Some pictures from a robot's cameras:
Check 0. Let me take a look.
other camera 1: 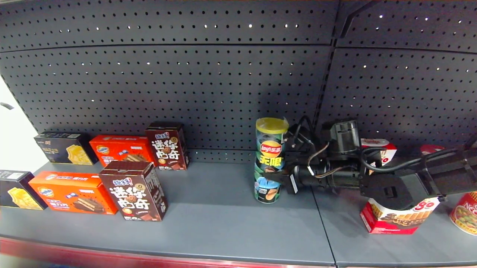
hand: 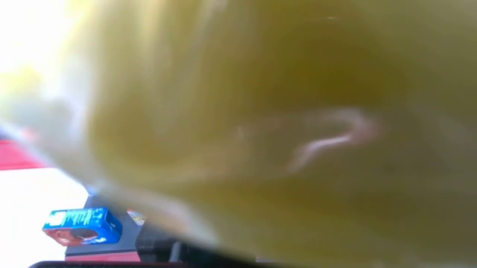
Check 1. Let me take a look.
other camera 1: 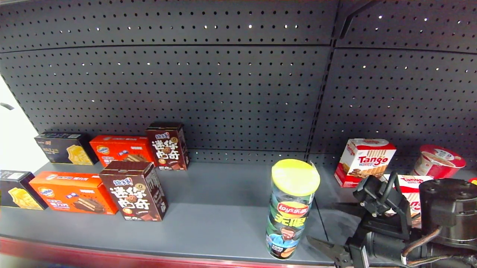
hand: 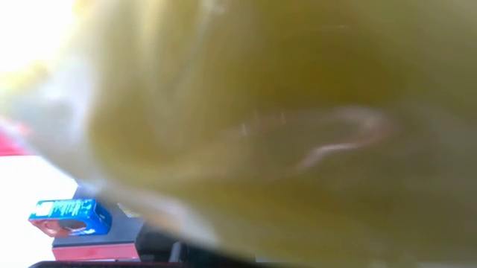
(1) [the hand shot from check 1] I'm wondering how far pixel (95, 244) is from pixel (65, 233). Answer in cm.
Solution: That's roughly 7.9 centimeters.
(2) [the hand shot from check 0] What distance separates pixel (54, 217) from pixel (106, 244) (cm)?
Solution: It's about 13.6 centimeters.
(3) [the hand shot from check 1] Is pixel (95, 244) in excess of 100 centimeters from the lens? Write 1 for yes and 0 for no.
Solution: 0
